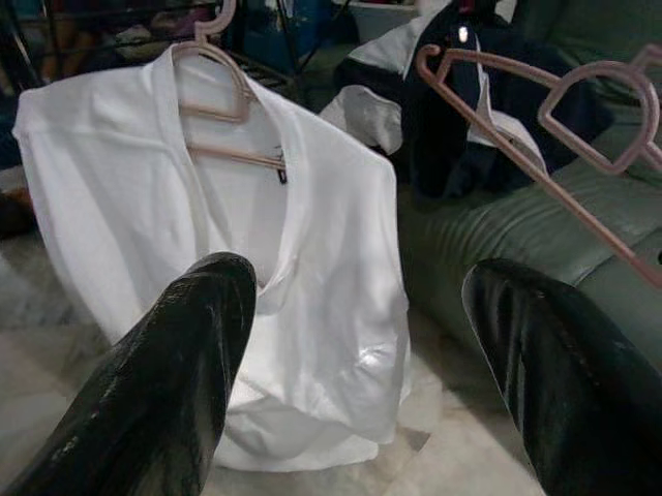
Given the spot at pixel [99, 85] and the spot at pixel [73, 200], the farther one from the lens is the spot at pixel [73, 200].
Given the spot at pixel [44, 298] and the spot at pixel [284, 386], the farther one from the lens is the spot at pixel [44, 298].
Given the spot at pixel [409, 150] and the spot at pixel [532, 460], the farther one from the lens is the spot at pixel [409, 150].
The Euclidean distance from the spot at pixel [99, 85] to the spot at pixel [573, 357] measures 0.44 meters.
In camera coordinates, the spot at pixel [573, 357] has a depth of 0.06 meters.
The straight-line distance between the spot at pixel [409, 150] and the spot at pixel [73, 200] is 0.46 meters.
